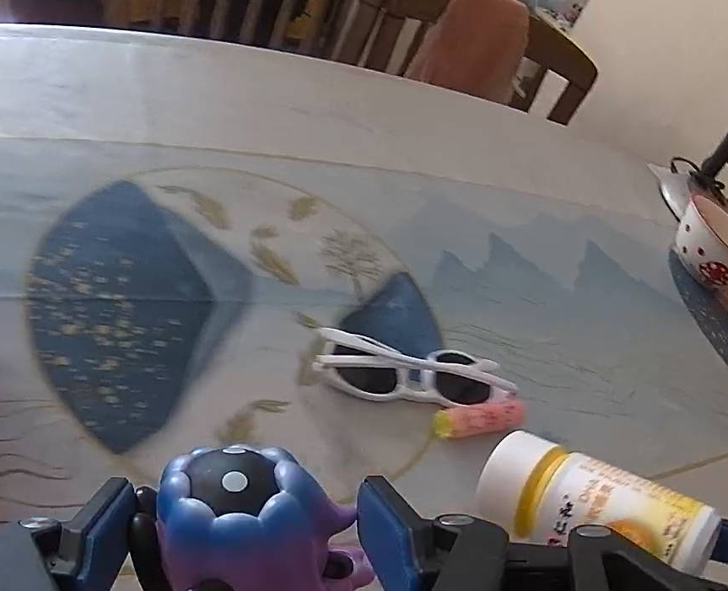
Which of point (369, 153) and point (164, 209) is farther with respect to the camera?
point (369, 153)

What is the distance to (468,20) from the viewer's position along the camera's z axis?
1.024 meters

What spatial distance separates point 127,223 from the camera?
13.92 inches

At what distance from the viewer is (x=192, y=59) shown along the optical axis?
0.521 m

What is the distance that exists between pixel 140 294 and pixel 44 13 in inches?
87.37

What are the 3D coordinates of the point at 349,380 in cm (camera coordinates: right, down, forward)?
(-0.7, 4.5, 33.3)

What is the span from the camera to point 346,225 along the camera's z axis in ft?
1.428

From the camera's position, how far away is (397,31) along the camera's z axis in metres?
1.016

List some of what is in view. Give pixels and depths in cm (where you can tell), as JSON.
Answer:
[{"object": "purple toy", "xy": [245, 542], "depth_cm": 11.7}, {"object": "pink tube", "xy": [477, 420], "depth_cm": 34.1}, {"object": "tabletop", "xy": [169, 116], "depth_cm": 44.6}, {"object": "bottle", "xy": [591, 513]}]

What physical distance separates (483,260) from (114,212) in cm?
26.9

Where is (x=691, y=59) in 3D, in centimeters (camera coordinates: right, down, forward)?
(61.5, -43.1, 98.9)

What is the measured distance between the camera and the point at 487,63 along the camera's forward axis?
107.9 cm

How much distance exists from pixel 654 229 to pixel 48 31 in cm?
66.5

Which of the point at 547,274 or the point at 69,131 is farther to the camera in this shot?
the point at 547,274

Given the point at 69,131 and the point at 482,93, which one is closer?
the point at 69,131

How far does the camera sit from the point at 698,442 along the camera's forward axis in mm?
447

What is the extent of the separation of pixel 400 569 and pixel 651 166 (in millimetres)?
880

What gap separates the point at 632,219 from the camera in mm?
670
